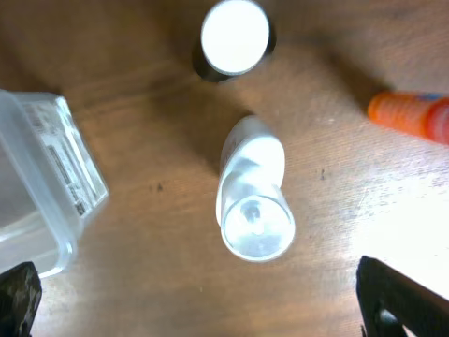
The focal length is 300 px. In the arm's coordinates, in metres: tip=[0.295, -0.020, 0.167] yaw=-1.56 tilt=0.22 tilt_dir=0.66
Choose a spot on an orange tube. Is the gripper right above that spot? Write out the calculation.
Orange tube: at (443, 118)
Going straight down, the gripper lands at: (214, 156)
Gap right in the picture ~ 0.119 m
Gap up in the picture ~ 0.044 m
Picture right, in the arm's axes = (cos(yaw), sin(yaw)) = (cos(-1.56), sin(-1.56)) = (0.011, -1.000)
Picture up, in the arm's axes = (-sin(yaw), cos(yaw)) = (1.000, 0.011)
Move = gap right * picture right + gap up * picture up = 0.119 * (0.011, -1.000) + 0.044 * (1.000, 0.011) = (0.045, -0.119) m
New position = tip + move = (0.295, -0.020) + (0.045, -0.119) = (0.340, -0.139) m
Length of the move = sqrt(0.045**2 + (-0.119)**2) = 0.127 m
Lined up (within 0.02 m)? 0.127 >= 0.02, so no
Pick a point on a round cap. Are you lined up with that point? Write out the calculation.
Round cap: at (236, 28)
Going straight down, the gripper lands at: (214, 156)
Gap right in the picture ~ 0.014 m
Gap up in the picture ~ 0.083 m
Picture right, in the arm's axes = (cos(yaw), sin(yaw)) = (cos(-1.56), sin(-1.56)) = (0.011, -1.000)
Picture up, in the arm's axes = (-sin(yaw), cos(yaw)) = (1.000, 0.011)
Move = gap right * picture right + gap up * picture up = 0.014 * (0.011, -1.000) + 0.083 * (1.000, 0.011) = (0.083, -0.013) m
New position = tip + move = (0.295, -0.020) + (0.083, -0.013) = (0.378, -0.033) m
Length of the move = sqrt(0.083**2 + (-0.013)**2) = 0.084 m
Lined up (within 0.02 m)? 0.084 >= 0.02, so no
